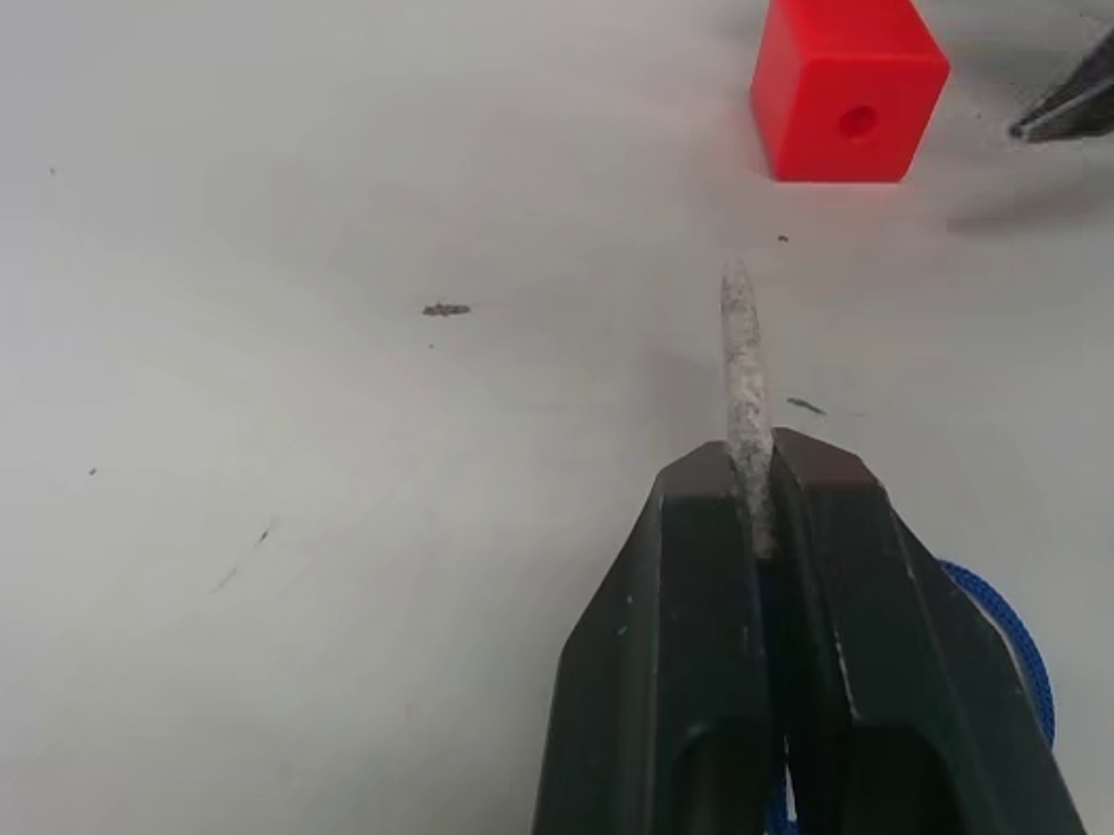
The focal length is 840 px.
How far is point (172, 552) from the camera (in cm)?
11.7
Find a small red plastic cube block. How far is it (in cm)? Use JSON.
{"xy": [852, 70], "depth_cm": 16.1}
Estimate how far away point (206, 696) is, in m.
0.106
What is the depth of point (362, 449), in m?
0.128
